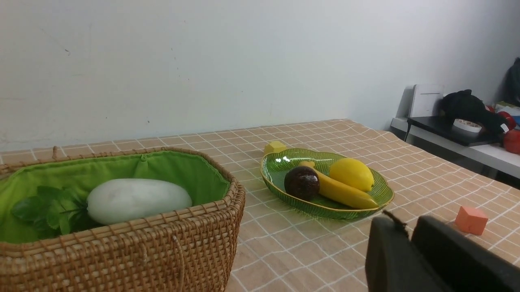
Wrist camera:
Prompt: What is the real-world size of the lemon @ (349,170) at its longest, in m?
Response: 0.089 meters end to end.

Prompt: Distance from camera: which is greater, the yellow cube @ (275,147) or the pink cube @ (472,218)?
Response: I think the yellow cube.

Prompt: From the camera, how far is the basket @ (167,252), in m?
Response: Approximately 0.336 meters.

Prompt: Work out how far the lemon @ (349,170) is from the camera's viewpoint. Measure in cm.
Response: Depth: 72.2 centimeters.

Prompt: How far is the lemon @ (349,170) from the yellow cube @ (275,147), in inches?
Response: About 7.2 inches.

